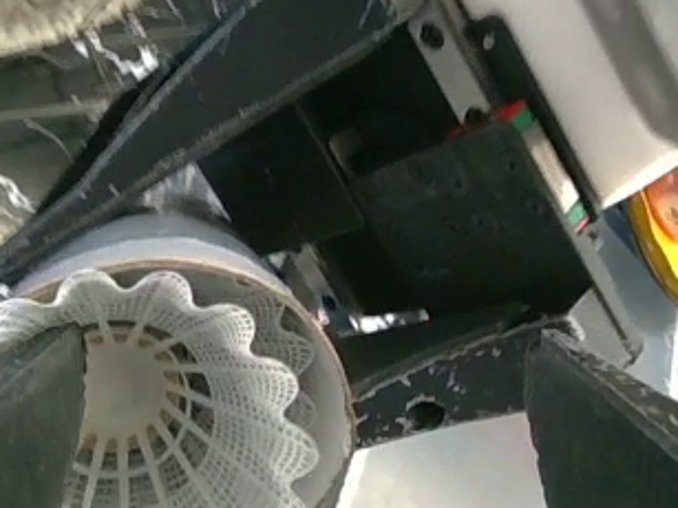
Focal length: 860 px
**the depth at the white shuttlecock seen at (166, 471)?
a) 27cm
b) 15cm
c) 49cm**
b

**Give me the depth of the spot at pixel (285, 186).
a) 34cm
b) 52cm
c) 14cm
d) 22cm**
d

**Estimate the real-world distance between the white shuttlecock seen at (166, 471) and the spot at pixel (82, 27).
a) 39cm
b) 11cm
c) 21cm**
a

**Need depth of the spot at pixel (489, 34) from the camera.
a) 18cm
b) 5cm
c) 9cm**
a

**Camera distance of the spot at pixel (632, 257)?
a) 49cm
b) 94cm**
b

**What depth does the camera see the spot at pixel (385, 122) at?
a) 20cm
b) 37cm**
a

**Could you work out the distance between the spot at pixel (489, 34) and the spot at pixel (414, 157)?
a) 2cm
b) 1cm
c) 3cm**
c

